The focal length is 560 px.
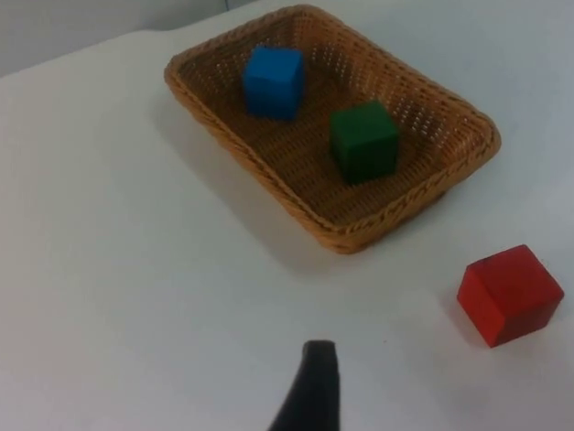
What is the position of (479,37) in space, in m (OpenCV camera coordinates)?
(0.229, -0.213, 0.677)

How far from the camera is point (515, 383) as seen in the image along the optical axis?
0.40 meters

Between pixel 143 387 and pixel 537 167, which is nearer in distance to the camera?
pixel 143 387

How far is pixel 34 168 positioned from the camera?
0.58 metres

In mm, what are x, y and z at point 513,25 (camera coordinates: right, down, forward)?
(274, -231, 689)

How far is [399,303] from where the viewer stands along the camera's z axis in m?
0.45

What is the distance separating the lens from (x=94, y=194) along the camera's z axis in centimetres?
54.9

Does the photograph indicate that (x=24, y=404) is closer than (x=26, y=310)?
Yes

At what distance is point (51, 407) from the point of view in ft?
1.35

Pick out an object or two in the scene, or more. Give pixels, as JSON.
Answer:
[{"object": "basket", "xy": [214, 108]}]

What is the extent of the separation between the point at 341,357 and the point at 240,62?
13.37 inches

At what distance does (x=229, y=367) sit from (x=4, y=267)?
8.98 inches

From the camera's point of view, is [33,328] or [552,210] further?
[552,210]

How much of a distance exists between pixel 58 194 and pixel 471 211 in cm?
39.2

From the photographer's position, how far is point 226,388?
415mm

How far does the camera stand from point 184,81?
1.858 ft

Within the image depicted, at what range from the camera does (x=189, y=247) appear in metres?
0.50

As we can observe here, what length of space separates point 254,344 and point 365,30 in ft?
1.44
